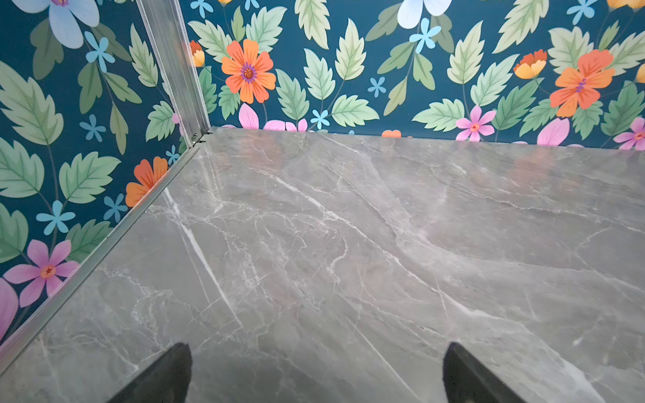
I wonder if the spot at pixel 410,213 is further away from the camera than the spot at pixel 603,384. Answer in JSON.
Answer:
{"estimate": true}
distance camera the spot at pixel 503,213
Use meters. Answer in JSON.
Answer:
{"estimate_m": 0.274}
How far off is the spot at pixel 568,167 from whoever took this picture? Use meters. Answer in JSON.
Answer:
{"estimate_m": 0.342}
For the spot at pixel 263,323 and the spot at pixel 107,19, which is farther from the camera? Answer in JSON.
Answer:
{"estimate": "spot at pixel 107,19"}
